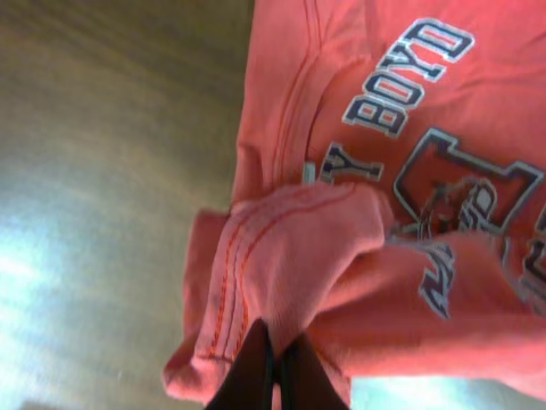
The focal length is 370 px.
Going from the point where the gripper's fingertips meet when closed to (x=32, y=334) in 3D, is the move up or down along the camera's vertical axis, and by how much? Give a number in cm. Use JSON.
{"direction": "down", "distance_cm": 7.5}

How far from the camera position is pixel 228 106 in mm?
271

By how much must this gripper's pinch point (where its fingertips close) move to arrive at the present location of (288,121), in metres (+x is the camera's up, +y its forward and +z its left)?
(0.092, 0.160, -0.010)

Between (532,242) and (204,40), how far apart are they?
0.959 feet

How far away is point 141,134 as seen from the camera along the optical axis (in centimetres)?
27.6

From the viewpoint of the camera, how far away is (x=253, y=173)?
25.8cm

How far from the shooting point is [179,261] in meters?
0.298

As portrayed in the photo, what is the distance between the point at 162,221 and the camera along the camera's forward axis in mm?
291

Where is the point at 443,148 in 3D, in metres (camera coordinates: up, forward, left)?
(0.042, 0.274, -0.128)

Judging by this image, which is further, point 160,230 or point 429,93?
point 160,230

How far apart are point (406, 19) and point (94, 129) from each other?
0.238m

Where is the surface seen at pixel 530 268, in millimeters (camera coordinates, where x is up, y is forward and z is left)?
(-49, 279, -200)

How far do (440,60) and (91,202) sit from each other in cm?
28.0

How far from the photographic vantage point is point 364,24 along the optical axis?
9.92 inches

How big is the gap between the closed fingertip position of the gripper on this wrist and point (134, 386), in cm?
28.8

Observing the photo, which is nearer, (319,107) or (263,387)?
(263,387)

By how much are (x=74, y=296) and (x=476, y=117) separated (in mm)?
346

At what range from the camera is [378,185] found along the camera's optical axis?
0.902 feet

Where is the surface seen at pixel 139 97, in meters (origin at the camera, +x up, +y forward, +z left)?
(0.078, 0.270, 0.097)

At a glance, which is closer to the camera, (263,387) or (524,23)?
(263,387)

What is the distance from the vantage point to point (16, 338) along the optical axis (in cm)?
31.4

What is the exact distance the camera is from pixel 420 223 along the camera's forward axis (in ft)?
0.918

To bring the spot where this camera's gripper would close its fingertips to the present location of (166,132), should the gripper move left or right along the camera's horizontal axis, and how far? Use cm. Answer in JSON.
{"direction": "left", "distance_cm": 8.0}

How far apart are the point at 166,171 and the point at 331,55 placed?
0.480 ft

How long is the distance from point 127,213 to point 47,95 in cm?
10.3
